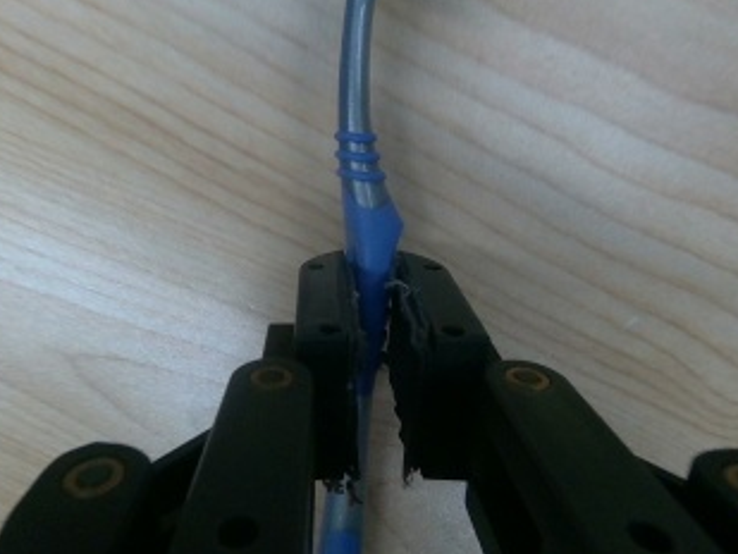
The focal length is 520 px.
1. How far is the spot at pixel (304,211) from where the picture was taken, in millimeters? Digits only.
116
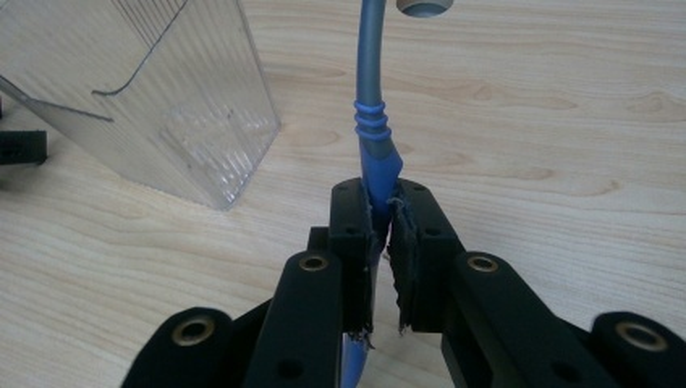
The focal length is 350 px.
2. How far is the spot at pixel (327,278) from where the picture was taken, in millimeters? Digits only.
68
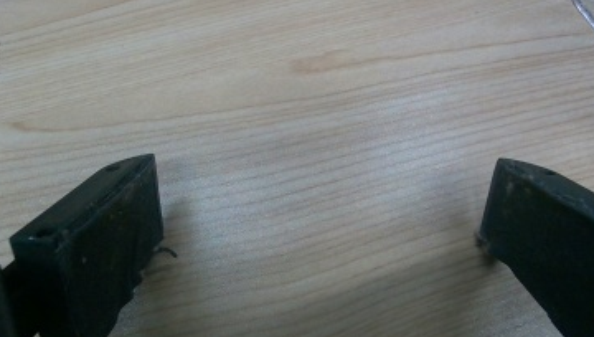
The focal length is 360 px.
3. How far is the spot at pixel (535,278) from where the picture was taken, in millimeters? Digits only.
71
